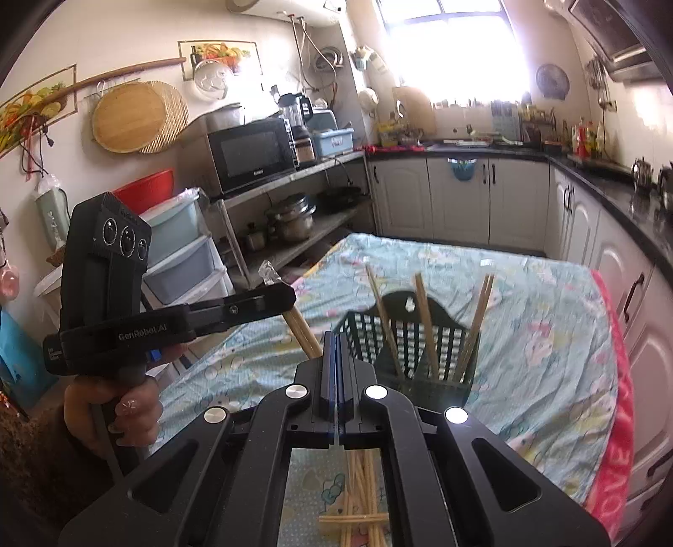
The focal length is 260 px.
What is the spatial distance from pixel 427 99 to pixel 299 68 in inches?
40.05

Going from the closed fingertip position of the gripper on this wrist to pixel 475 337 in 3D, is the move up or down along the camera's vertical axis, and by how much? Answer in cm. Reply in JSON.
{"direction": "down", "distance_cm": 2.9}

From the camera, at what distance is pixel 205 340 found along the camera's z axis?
90.8 cm

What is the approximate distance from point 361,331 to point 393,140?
76.64 inches

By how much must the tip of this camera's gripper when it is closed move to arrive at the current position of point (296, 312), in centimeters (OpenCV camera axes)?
(-2.5, -1.4, 3.1)

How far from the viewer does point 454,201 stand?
1.480m

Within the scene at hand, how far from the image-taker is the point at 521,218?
4.157 feet

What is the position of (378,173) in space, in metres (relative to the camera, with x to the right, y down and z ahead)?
(0.303, -0.717, 1.673)

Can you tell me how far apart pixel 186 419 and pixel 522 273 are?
738mm

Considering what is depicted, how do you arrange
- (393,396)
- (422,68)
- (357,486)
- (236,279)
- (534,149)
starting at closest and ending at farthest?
(393,396)
(357,486)
(236,279)
(534,149)
(422,68)

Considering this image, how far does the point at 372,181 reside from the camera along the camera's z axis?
5.664 feet

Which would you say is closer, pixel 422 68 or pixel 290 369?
pixel 290 369

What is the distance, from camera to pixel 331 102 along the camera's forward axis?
1670mm

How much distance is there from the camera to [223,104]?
42.85 inches

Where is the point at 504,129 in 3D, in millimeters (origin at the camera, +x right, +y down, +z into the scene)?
(1267, -1096, 1374)

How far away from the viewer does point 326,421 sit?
7.0cm

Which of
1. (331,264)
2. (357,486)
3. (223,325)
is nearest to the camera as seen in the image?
(223,325)

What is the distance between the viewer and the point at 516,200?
123.4cm

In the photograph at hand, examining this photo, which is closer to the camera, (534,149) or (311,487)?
(311,487)

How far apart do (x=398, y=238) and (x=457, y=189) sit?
0.595 m

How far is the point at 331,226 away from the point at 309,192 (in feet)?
1.641

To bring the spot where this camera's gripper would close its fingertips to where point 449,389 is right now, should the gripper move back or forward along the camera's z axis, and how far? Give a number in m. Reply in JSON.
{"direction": "forward", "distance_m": 0.095}

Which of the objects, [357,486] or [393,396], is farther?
[357,486]

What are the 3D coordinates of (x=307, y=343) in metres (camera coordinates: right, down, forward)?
(-0.017, 0.042, 0.161)

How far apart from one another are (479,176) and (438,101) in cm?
86.6

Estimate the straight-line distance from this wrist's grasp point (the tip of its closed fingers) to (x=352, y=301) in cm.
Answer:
41.9

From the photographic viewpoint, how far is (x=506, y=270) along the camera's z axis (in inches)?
19.73
